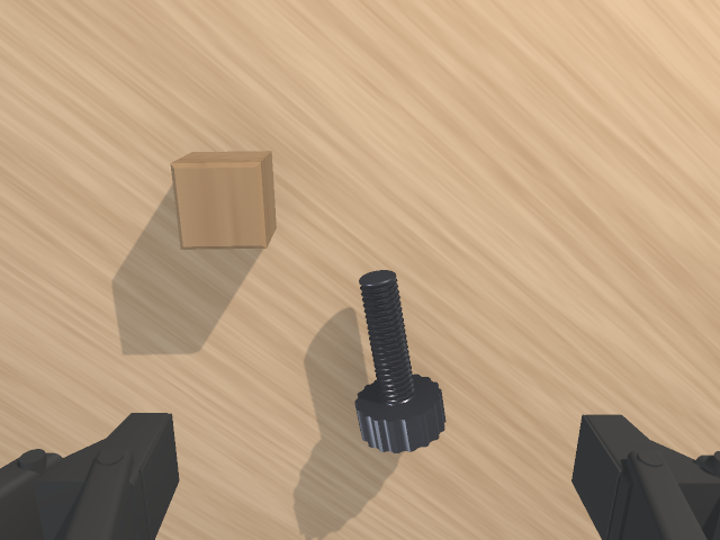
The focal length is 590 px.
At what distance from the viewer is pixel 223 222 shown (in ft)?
0.533

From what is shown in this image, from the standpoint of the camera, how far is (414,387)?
192mm

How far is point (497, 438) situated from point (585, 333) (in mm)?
50

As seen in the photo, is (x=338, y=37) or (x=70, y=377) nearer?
(x=338, y=37)

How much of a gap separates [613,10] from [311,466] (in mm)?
180

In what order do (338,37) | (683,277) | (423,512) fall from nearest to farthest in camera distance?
(338,37) → (683,277) → (423,512)

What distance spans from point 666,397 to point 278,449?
5.56 inches

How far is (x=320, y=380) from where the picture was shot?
207 mm

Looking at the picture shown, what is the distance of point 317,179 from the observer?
183 millimetres

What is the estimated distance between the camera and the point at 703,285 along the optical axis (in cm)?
19.6

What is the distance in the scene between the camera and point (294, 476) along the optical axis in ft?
0.722

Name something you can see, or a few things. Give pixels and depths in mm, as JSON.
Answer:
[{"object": "bolt", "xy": [397, 397], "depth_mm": 188}, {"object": "cube", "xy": [224, 199], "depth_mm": 161}]

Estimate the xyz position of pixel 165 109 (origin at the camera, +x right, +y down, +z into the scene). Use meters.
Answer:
(-0.058, -0.048, 0.176)

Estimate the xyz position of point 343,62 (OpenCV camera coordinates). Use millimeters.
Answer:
(-5, -61, 172)

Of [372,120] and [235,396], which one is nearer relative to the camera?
[372,120]

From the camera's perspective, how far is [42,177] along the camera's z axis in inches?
7.19

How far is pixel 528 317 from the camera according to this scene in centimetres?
19.9

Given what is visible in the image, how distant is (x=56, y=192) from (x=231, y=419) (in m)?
0.096
